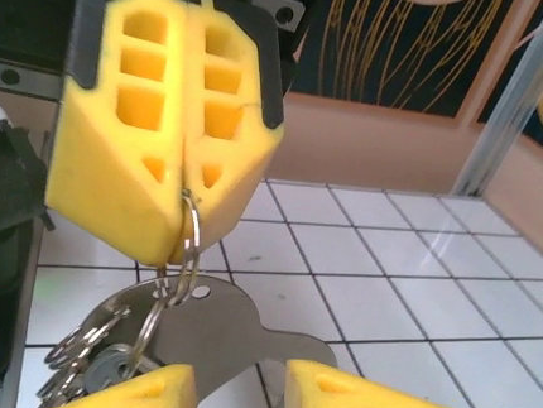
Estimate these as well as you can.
Measured from the camera, the closer of point <426, 48> and point <157, 257> is point <157, 257>.
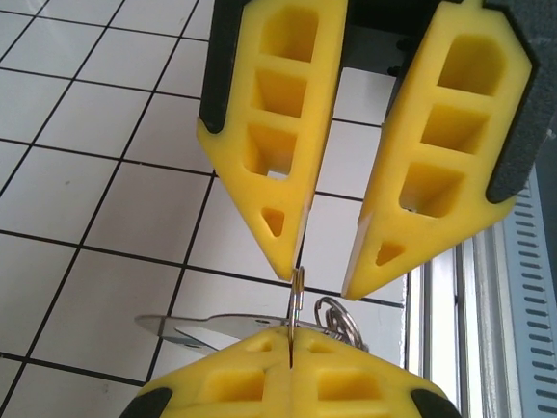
Measured from the camera, the closer of point <234, 371> and point <209, 23> is point <234, 371>.
